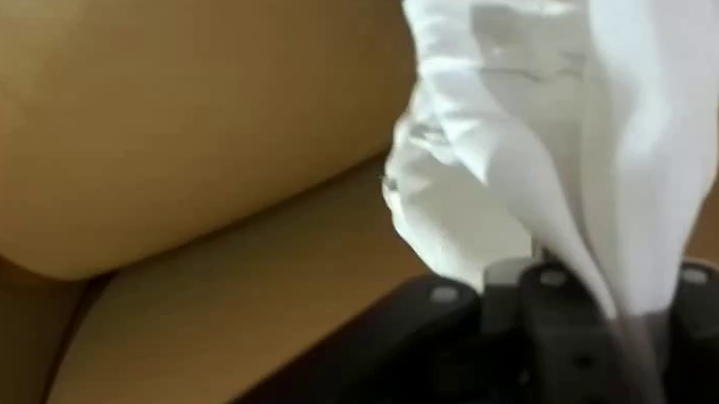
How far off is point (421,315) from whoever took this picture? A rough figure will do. approximately 12cm
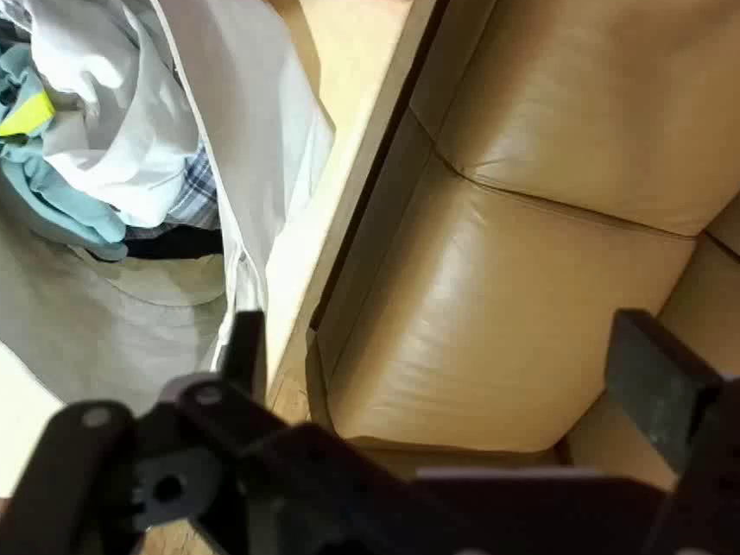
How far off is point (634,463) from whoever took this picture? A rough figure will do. approximately 124cm
